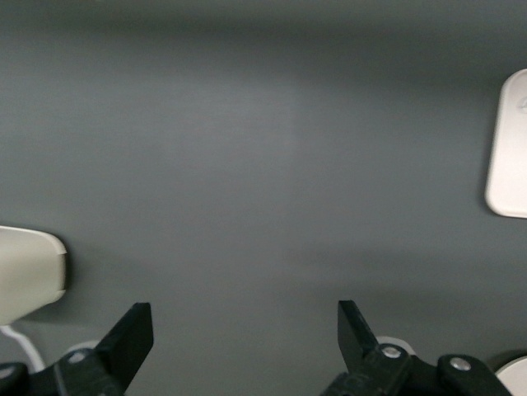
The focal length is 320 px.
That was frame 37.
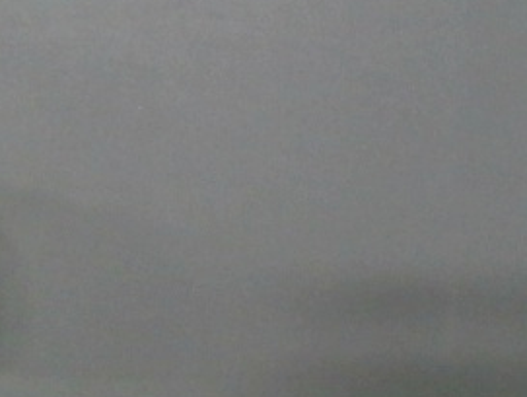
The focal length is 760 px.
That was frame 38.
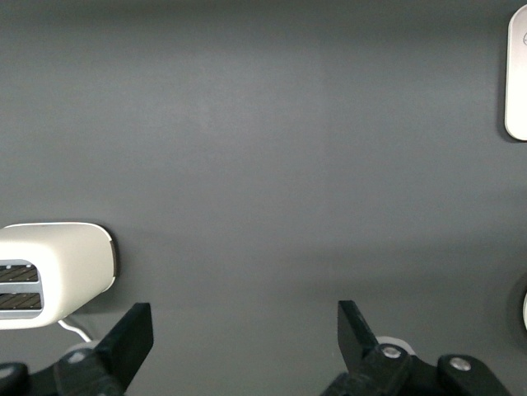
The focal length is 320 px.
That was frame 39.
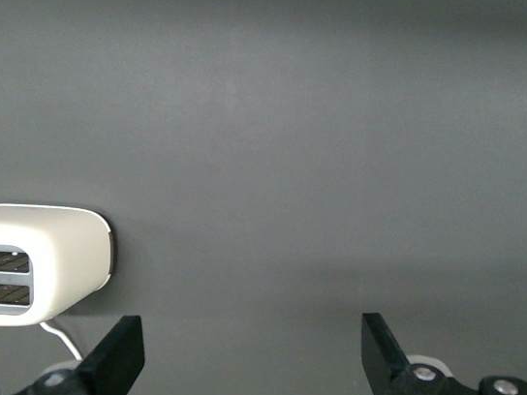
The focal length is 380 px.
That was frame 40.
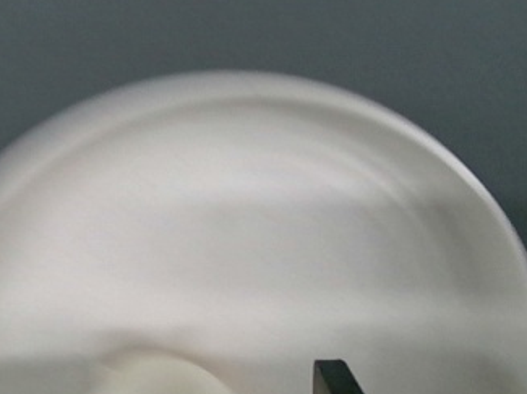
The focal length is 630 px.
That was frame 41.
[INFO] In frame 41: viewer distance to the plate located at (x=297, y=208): 8.4 inches
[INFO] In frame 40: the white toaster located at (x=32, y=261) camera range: 18.0 inches
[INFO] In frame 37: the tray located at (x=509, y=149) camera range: 19.1 inches
